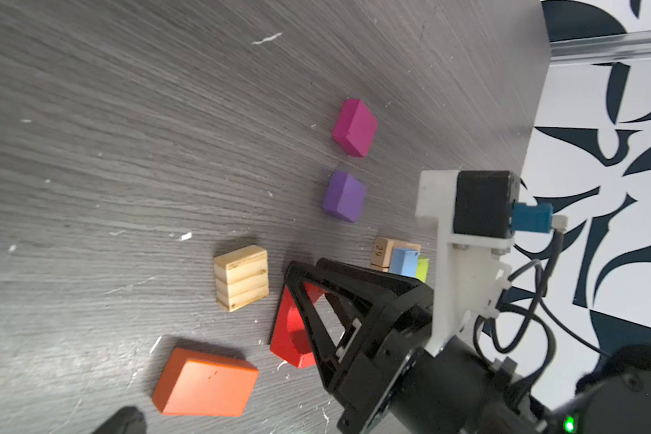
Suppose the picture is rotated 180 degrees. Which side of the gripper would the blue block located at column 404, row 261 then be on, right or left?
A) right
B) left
B) left
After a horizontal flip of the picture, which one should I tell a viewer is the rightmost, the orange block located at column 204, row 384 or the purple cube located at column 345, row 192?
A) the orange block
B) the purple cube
A) the orange block
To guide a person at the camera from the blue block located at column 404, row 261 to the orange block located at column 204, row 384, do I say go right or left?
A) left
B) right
A) left
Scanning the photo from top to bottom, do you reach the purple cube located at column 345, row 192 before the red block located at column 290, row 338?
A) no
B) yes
B) yes
